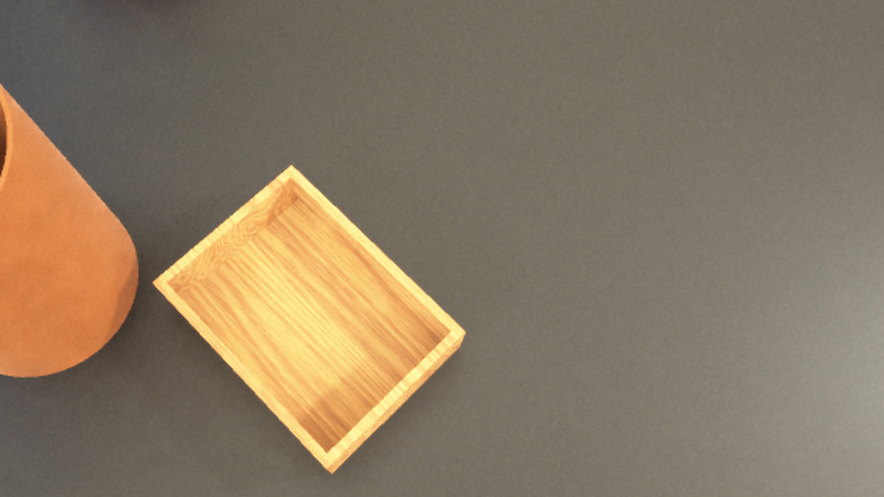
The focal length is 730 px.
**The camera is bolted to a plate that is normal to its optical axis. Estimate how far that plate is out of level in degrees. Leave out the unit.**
21

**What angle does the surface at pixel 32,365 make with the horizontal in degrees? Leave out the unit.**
89

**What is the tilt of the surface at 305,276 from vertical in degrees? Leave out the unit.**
90

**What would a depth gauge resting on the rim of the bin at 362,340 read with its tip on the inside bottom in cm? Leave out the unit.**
2.4

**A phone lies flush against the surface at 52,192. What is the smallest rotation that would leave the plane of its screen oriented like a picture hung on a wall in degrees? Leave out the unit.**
0

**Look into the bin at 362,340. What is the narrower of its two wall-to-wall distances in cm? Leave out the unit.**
7.2

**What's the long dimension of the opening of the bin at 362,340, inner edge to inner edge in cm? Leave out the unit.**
10.1

